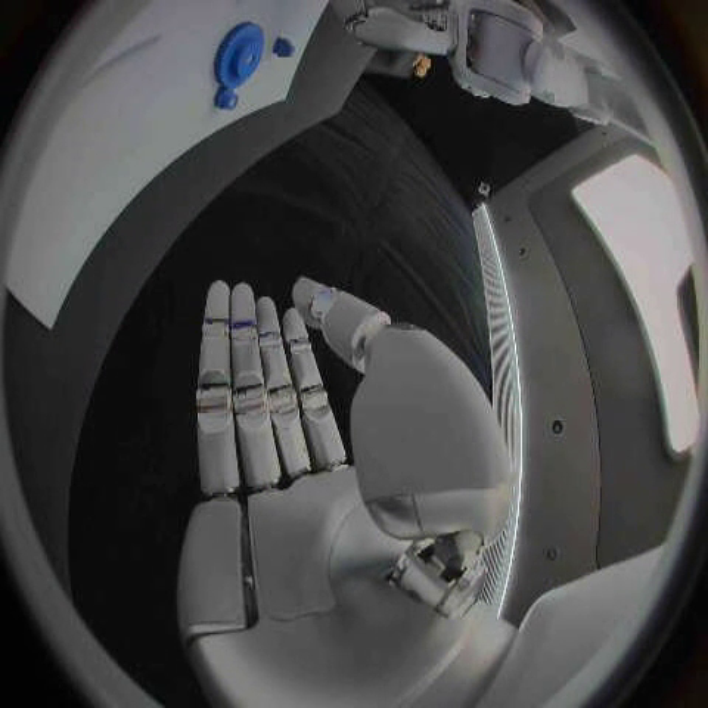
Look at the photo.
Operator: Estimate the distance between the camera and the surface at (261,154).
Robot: 0.30 m
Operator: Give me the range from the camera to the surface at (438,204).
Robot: 1.69 m
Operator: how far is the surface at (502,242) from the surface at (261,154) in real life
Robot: 3.13 m
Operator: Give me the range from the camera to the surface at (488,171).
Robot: 2.16 m
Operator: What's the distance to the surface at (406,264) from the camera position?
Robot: 1.11 m
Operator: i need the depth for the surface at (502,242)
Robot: 2.15 m
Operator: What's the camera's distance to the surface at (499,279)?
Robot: 2.03 m
